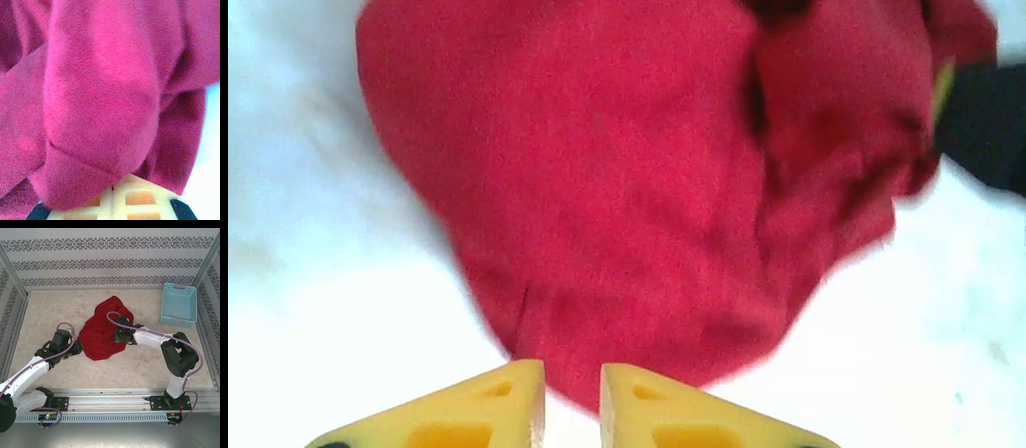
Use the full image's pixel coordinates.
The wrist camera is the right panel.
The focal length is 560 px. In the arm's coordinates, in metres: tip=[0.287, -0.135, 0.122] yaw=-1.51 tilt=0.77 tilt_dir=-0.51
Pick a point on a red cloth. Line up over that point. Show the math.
Red cloth: pixel (608, 126)
Spot straight below the gripper: (425, 335)
Offset right in the image ≈ 0.035 m
Offset up in the image ≈ 0.063 m
Image right, in the arm's axes = (cos(yaw), sin(yaw)) = (cos(-1.51), sin(-1.51)) = (0.061, -0.998)
Image up, in the arm's axes = (-sin(yaw), cos(yaw)) = (0.998, 0.061)
Move = offset right × image right + offset up × image up = 0.035 × (0.061, -0.998) + 0.063 × (0.998, 0.061) = (0.065, -0.031) m
Target = tip + move = (0.287, -0.135) + (0.065, -0.031) = (0.352, -0.166) m
Distance to move = √(0.065² + (-0.031)²) = 0.072 m
Lined up before moving (within 0.02 m)? 0.072 ≥ 0.02, so no
